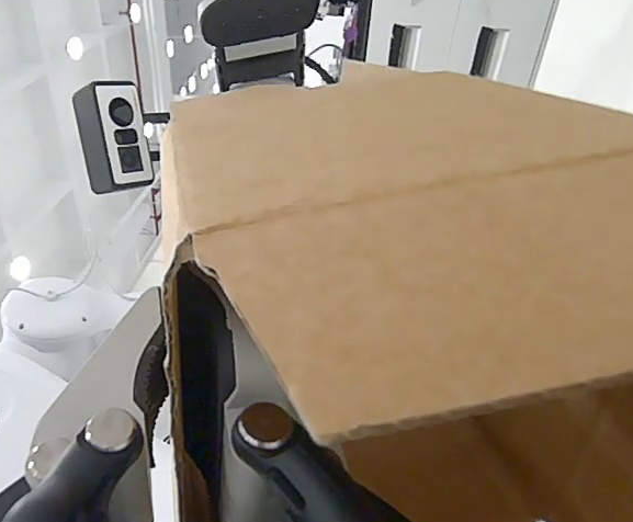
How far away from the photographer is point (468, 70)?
35.78 inches

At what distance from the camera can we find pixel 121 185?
0.316 metres

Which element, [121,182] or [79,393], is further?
[121,182]

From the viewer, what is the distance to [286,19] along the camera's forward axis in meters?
0.275

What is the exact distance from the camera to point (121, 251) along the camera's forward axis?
19.102ft

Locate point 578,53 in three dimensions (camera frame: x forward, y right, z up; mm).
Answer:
(552, 247, 197)

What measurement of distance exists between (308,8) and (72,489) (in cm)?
26.4

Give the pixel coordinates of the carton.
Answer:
(526,254)

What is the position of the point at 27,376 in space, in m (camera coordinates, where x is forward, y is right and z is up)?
(0.422, -0.253, -0.101)

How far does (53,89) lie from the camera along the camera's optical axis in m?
4.997

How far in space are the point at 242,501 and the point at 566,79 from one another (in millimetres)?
594

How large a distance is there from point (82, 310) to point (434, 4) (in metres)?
0.694

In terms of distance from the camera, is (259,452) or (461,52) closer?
(259,452)

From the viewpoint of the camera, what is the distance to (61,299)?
580 millimetres

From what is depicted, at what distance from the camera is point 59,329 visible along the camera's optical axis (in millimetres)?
555

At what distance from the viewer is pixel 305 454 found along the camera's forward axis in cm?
8.0

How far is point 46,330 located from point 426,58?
2.355 feet

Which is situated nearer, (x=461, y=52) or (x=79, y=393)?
(x=79, y=393)
